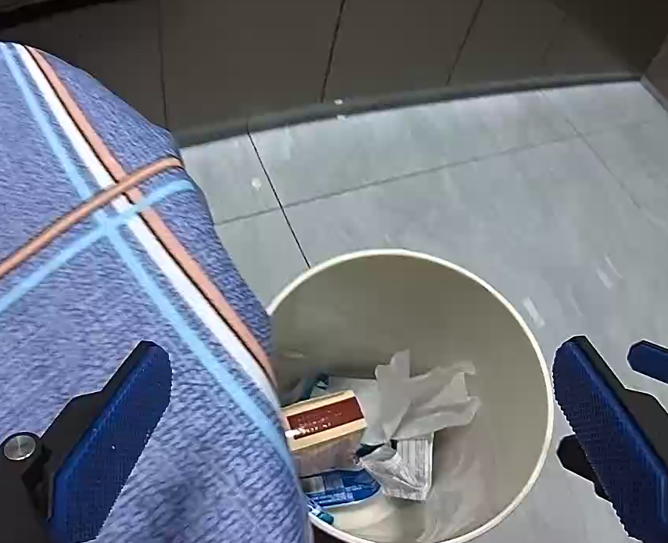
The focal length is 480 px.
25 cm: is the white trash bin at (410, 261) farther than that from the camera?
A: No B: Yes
B
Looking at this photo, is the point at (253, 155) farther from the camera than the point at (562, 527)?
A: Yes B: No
A
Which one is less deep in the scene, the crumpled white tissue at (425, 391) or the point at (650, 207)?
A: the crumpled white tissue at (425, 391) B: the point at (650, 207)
A
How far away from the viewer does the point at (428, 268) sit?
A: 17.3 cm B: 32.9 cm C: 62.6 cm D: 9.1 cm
B
